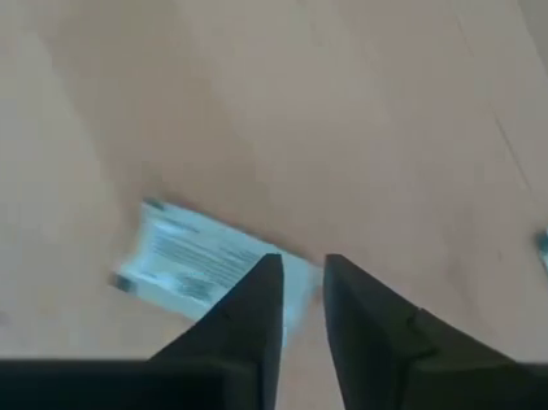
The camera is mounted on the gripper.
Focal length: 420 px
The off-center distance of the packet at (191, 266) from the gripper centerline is 4 centimetres left.
